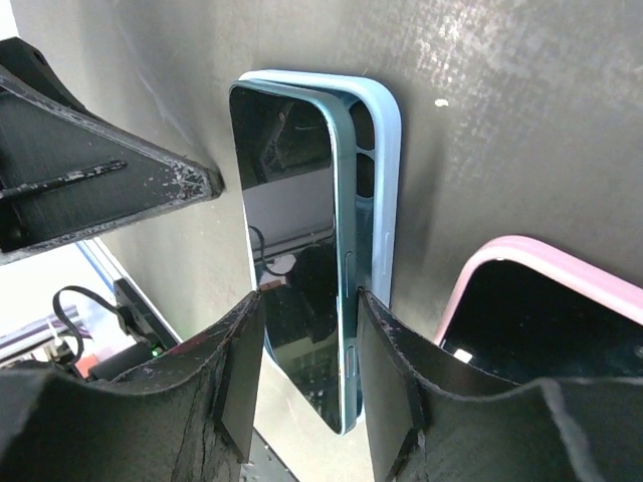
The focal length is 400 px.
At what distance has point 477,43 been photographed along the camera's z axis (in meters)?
0.100

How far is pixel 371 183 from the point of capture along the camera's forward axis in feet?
0.418

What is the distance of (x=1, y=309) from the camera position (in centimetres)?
57.4

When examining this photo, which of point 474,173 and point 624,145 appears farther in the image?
point 474,173

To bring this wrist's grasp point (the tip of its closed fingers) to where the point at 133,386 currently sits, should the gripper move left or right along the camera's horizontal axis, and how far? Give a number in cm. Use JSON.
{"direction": "left", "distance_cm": 2.6}

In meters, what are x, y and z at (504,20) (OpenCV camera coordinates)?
(0.045, -0.054, 0.094)

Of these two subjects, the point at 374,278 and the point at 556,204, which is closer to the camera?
the point at 556,204

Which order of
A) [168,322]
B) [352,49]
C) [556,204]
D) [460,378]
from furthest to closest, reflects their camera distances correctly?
[168,322] > [352,49] > [556,204] > [460,378]

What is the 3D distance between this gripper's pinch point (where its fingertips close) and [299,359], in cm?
4.2

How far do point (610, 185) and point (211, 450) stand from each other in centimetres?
10.5

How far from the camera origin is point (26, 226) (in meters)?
0.150

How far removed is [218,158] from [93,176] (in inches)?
2.49

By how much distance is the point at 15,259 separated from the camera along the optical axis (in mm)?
146

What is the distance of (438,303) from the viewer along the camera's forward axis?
14.0cm

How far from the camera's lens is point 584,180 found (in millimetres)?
95

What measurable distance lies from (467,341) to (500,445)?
0.086 m

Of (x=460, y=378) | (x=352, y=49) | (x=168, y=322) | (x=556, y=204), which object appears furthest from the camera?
(x=168, y=322)

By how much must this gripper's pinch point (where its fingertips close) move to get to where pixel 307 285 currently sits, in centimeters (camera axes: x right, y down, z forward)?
(-0.2, -0.4, 0.5)

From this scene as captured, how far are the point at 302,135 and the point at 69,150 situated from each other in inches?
3.69

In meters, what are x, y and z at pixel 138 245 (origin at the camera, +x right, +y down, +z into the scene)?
(-0.160, 0.001, 0.342)

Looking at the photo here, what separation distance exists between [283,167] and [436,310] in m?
0.076

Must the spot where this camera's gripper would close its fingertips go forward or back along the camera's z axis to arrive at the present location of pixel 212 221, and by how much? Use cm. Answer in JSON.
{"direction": "forward", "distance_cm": 8.3}

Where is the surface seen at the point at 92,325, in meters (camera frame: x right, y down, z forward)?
(-0.357, 0.128, 0.611)

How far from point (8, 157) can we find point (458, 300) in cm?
16.9

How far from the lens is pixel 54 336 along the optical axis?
25.21 inches

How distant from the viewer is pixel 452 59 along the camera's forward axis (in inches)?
4.18
